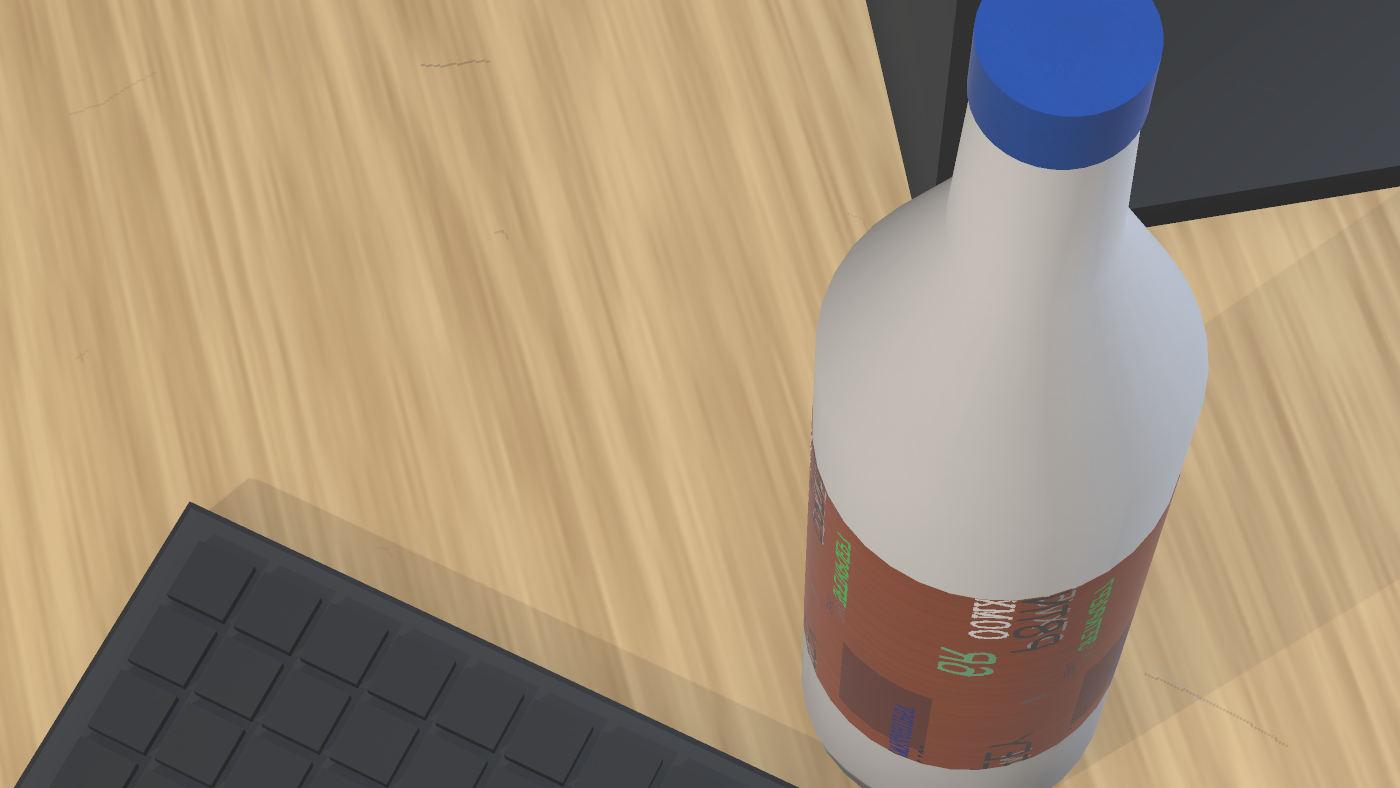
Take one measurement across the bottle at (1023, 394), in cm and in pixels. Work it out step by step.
Physical size ~ 7.4 cm
Edge pixels: (814, 385), (1202, 402)
Apparent size = sqrt((1202 - 814)**2 + (402 - 385)**2) = 388 px
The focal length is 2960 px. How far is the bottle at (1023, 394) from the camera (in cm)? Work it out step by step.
Depth = focal length * physical size / apparent size = 2960 * 7.4 / 388 = 56.5 cm
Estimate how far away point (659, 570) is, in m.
0.755
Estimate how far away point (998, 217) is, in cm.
49.9
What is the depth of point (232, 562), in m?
0.739
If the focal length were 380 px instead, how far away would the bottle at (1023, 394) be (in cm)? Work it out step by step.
Depth = focal length * physical size / apparent size = 380 * 7.4 / 388 = 7.2 cm
